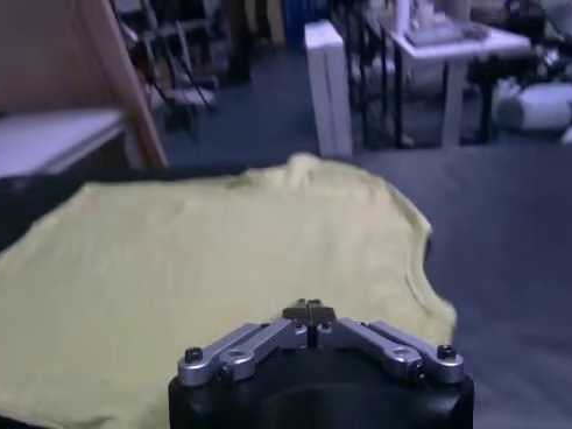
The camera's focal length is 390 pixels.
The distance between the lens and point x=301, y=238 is 19.7 in.
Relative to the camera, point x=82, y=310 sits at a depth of 17.5 in.
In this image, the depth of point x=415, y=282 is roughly 15.6 in.
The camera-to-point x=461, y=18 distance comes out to 85.5 in.
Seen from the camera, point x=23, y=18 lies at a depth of 57.3 in.
